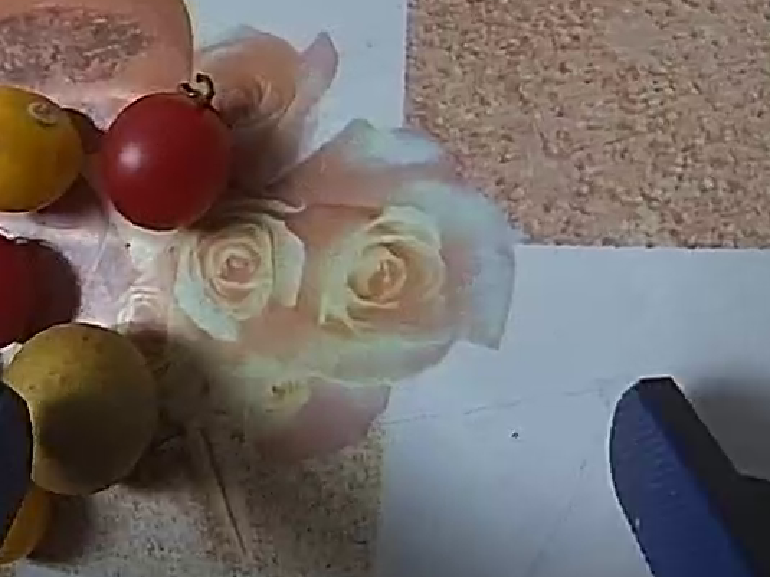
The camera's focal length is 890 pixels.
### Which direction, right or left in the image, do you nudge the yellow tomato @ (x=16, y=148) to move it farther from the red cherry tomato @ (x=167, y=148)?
Left.

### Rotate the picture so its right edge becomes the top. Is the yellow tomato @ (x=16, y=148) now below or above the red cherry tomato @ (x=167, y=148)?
Below.

